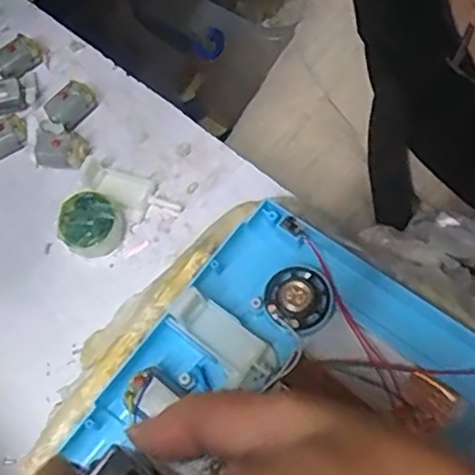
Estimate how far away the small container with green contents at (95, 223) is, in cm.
33.8
